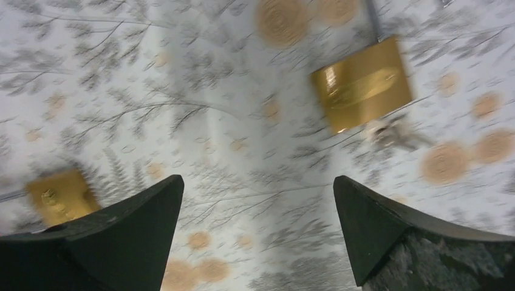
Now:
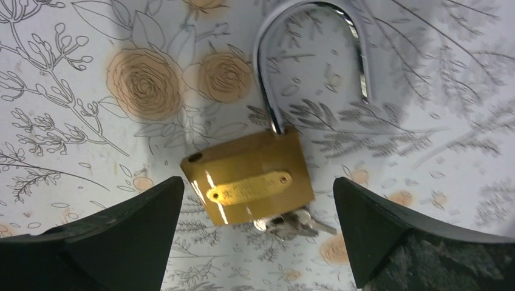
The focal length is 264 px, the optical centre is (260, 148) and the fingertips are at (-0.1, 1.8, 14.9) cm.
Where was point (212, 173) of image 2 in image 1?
[337, 74]
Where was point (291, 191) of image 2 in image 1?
[393, 93]
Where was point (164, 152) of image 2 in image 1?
[288, 76]
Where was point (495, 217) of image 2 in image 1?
out of view
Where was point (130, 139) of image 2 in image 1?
[263, 68]
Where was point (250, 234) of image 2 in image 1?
[355, 155]
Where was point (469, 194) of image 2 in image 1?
out of view
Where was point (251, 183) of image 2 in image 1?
[365, 82]
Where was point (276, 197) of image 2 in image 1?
[381, 98]
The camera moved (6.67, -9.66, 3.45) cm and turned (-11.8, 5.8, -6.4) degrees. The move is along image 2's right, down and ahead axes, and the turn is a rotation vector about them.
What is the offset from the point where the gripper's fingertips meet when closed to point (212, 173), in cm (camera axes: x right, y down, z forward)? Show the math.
Match in image 1: (337, 74)
Lens distortion: small
Without the rotation = (337, 74) rotated by (11.8, -5.8, 6.4) degrees = (325, 22)
Shift in y = 22 - 173 = -151 px
Pixels from centre = 22 - 148 = -126 px
Depth = (focal length * move down - pixels from centre * move ahead) / shift = (264 * (-9.66) - (-126) * 3.45) / (-151) = (-2550.24 - (-434.7)) / (-151) = -2115.54 / (-151) = 14.0 cm
Right of the camera = (x - centre x) * depth / focal length = (212 - 260) * 14.0 / 264 = -2.5 cm
Down from the camera = (y - centre y) * depth / focal length = (173 - 148) * 14.0 / 264 = 1.3 cm
Offset = (right, down, depth) - fingertips = (-2.5, 1.3, 14.0) - (-0.1, 1.8, 14.9) = (-2.4, -0.5, -0.9) cm
Would the fingertips close on that exact spot? maybe
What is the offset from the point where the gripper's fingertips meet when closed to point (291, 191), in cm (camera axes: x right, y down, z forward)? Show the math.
Match in image 1: (393, 93)
Lens distortion: small
Without the rotation = (393, 93) rotated by (11.8, -5.8, 6.4) degrees = (376, 51)
Shift in y = 51 - 191 = -140 px
Pixels from centre = 51 - 148 = -97 px
Depth = (focal length * move down - pixels from centre * move ahead) / shift = (264 * (-9.66) - (-97) * 3.45) / (-140) = (-2550.24 - (-334.65)) / (-140) = -2215.59 / (-140) = 15.8 cm
Right of the camera = (x - centre x) * depth / focal length = (291 - 260) * 15.8 / 264 = 1.9 cm
Down from the camera = (y - centre y) * depth / focal length = (191 - 148) * 15.8 / 264 = 2.6 cm
Offset = (right, down, depth) - fingertips = (1.9, 2.6, 15.8) - (-0.1, 1.8, 14.9) = (2.0, 0.8, 0.9) cm
Would the fingertips close on that exact spot? maybe
